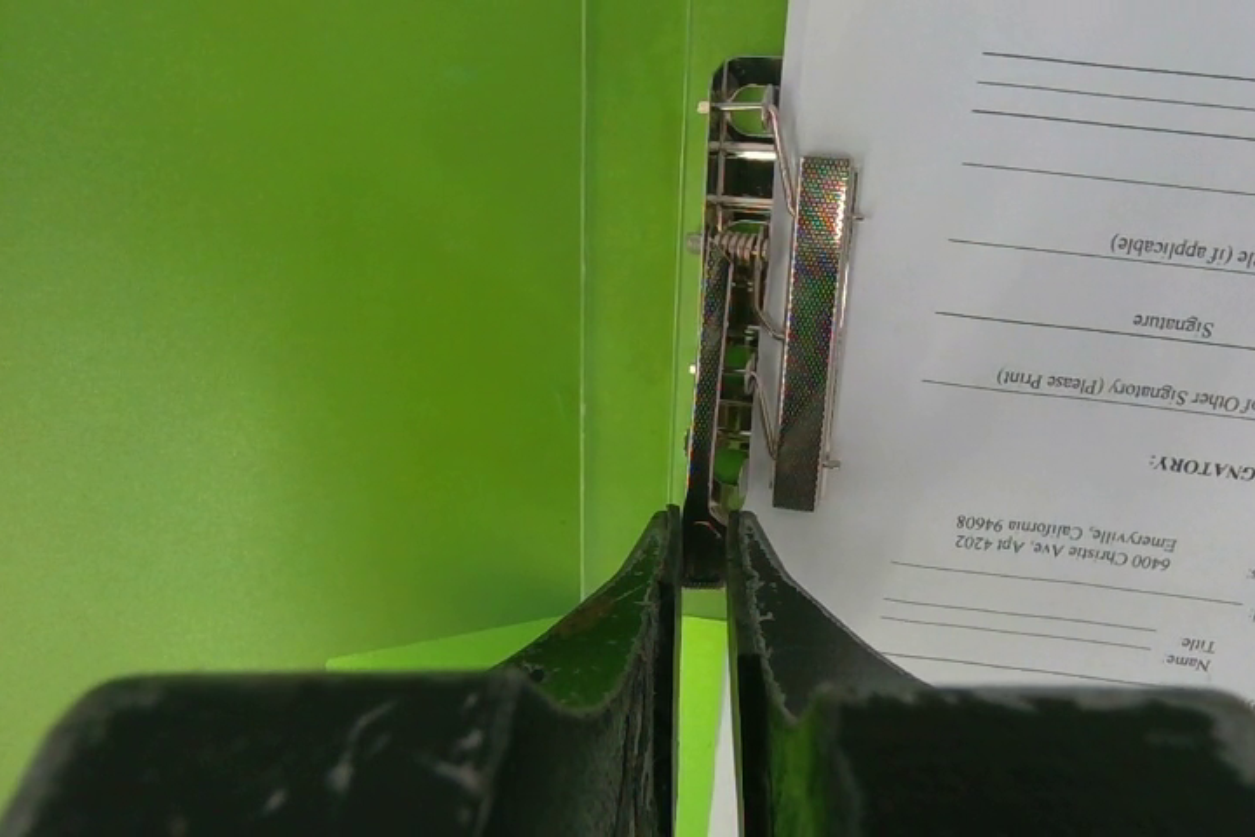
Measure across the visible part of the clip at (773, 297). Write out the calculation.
Real size ~ 2.7 cm
Endpoints: (702, 293), (844, 301)
Apparent size = sqrt((844 - 702)**2 + (301 - 293)**2) = 142 px
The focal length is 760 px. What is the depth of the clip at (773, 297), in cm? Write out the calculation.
Distance from the camera = focal length * real size / apparent size = 760 * 2.7 / 142 = 14.5 cm
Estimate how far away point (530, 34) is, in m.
0.14
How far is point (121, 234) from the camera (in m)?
0.16
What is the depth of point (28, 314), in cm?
16.7
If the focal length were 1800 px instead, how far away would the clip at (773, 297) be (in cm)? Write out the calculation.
Distance from the camera = focal length * real size / apparent size = 1800 * 2.7 / 142 = 34.2 cm
